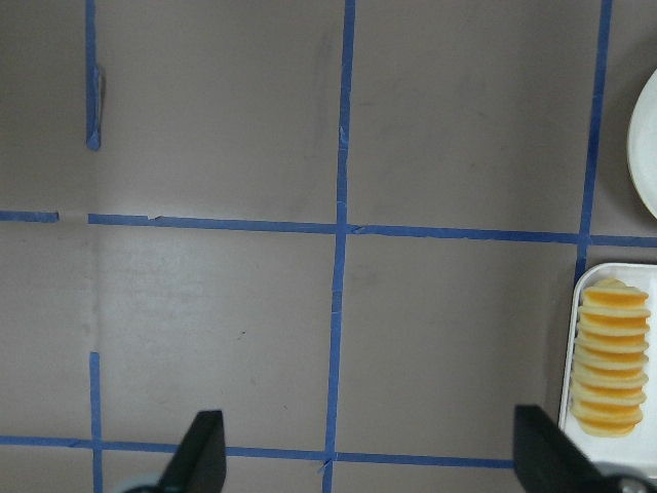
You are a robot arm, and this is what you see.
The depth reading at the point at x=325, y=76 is 451 mm.
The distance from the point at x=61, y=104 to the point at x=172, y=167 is 122 mm.
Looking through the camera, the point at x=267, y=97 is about 454 mm away.
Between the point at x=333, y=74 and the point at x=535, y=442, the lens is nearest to the point at x=535, y=442.
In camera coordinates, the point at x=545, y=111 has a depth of 452 mm.
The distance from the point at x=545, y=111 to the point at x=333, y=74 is 204 mm.
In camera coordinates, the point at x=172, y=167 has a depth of 464 mm.
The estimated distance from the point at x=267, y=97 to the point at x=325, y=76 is 59 mm.
